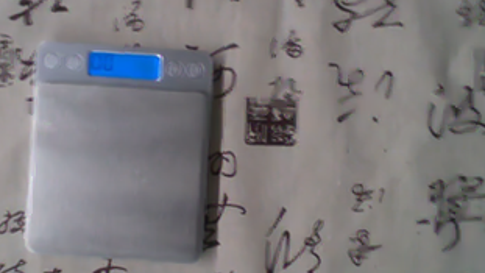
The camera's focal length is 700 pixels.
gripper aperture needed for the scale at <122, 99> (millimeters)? roughly 102 mm
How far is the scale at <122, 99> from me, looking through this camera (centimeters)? roughly 40.9 cm
